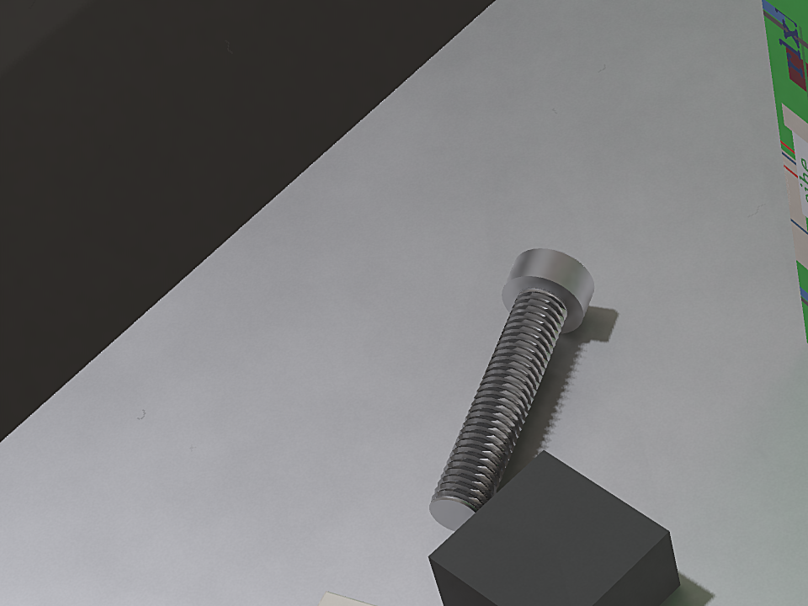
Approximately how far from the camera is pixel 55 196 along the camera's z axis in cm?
115.1

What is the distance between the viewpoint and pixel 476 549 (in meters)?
0.708

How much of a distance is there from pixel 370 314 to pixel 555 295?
6.4 cm

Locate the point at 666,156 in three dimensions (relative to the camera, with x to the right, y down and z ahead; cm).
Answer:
(8.1, -4.5, 82.6)

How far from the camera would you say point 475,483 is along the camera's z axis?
73.2cm

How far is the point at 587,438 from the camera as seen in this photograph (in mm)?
757

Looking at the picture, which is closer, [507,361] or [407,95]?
[507,361]

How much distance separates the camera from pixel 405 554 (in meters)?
0.742

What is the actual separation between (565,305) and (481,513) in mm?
84

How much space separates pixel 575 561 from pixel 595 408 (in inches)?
2.97

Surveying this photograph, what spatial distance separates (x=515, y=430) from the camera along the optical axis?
748 mm

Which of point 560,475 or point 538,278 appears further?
point 538,278

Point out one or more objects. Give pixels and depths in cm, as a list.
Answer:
- bolt (512,378): 75.2 cm

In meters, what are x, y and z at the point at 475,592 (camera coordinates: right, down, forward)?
(0.019, 0.076, 0.700)

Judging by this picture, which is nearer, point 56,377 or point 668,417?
point 668,417

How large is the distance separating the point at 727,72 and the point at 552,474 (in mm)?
183

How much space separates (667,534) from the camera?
70.0cm

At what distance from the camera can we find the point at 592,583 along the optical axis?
0.693m
